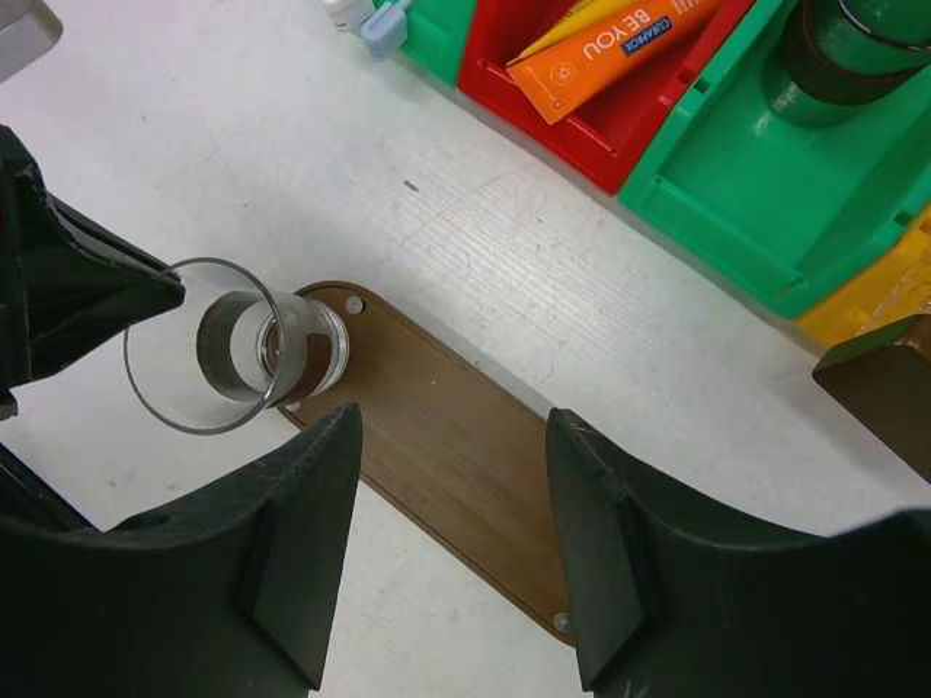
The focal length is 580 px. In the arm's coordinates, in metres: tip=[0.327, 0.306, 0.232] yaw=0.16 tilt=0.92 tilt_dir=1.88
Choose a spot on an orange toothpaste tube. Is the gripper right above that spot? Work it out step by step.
Orange toothpaste tube: at (570, 71)
Where the gripper would land: (524, 389)
Gap right in the picture ≈ 0.030 m
Gap up in the picture ≈ 0.182 m
Picture right, in the arm's axes = (cos(yaw), sin(yaw)) = (cos(0.16), sin(0.16)) = (0.987, 0.159)
Picture up, in the arm's axes = (-sin(yaw), cos(yaw)) = (-0.159, 0.987)
Move = gap right * picture right + gap up * picture up = 0.030 * (0.987, 0.159) + 0.182 * (-0.159, 0.987) = (0.001, 0.184) m
New position = tip + move = (0.327, 0.306) + (0.001, 0.184) = (0.328, 0.490) m
Distance to move = sqrt(0.001^2 + 0.184^2) = 0.184 m
Lined up (within 0.02 m)? 0.184 >= 0.02, so no
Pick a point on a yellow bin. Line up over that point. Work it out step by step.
Yellow bin: at (890, 291)
Where the gripper would land: (524, 389)
Gap right in the picture ≈ 0.184 m
Gap up in the picture ≈ 0.052 m
Picture right, in the arm's axes = (cos(yaw), sin(yaw)) = (cos(0.16), sin(0.16)) = (0.987, 0.159)
Picture up, in the arm's axes = (-sin(yaw), cos(yaw)) = (-0.159, 0.987)
Move = gap right * picture right + gap up * picture up = 0.184 * (0.987, 0.159) + 0.052 * (-0.159, 0.987) = (0.173, 0.081) m
New position = tip + move = (0.327, 0.306) + (0.173, 0.081) = (0.500, 0.387) m
Distance to move = sqrt(0.173^2 + 0.081^2) = 0.191 m
Lined up before moving (within 0.02 m)? 0.191 >= 0.02, so no
